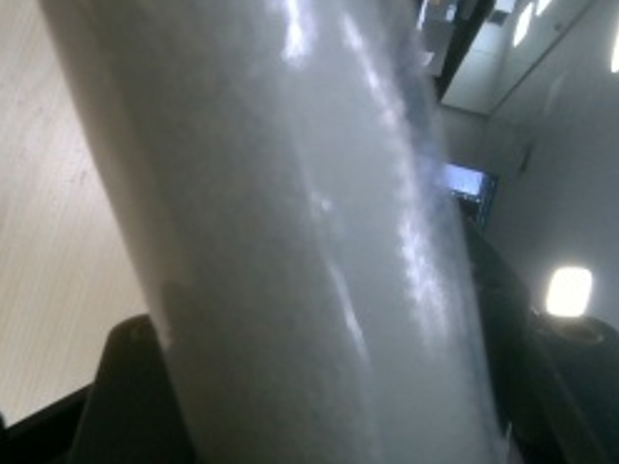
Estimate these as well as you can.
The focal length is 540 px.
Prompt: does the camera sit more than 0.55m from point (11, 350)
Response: no

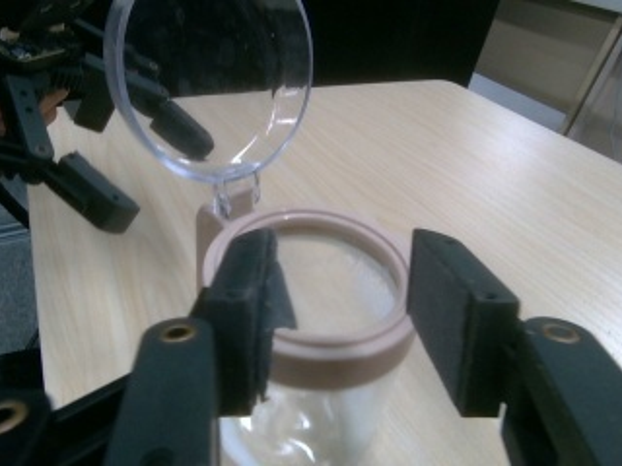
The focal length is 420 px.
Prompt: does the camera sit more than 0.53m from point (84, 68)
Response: no

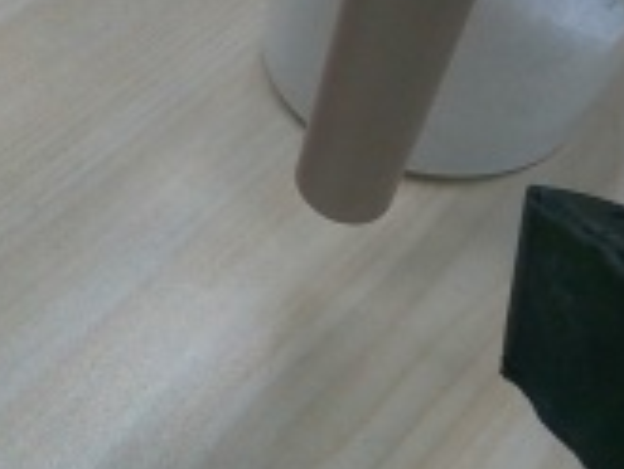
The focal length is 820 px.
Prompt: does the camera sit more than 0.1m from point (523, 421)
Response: yes

